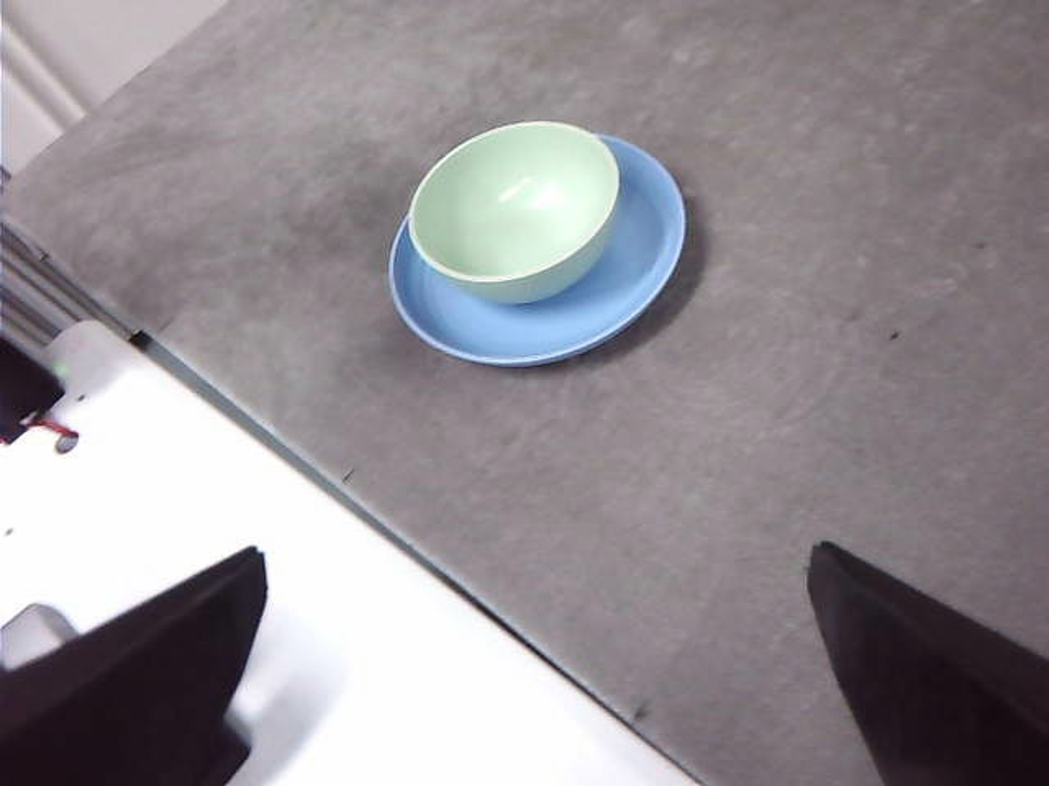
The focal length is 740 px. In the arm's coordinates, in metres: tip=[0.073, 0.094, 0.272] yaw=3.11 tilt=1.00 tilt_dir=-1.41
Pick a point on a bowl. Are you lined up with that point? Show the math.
Bowl: at (512, 212)
Going straight down, the gripper lands at: (697, 780)
Error right in the picture ≈ -0.086 m
Error up in the picture ≈ 0.354 m
Picture right, in the arm's axes = (cos(yaw), sin(yaw)) = (cos(3.11), sin(3.11)) = (-1.000, 0.032)
Picture up, in the arm's axes = (-sin(yaw), cos(yaw)) = (-0.032, -1.000)
Move = error right × picture right + error up × picture up = -0.086 × (-1.000, 0.032) + 0.354 × (-0.032, -1.000) = (0.075, -0.357) m
New position = tip + move = (0.073, 0.094) + (0.075, -0.357) = (0.148, -0.263) m
Distance to move = √(0.075² + (-0.357)²) = 0.365 m
Lined up (within 0.02 m)? 0.365 ≥ 0.02, so no
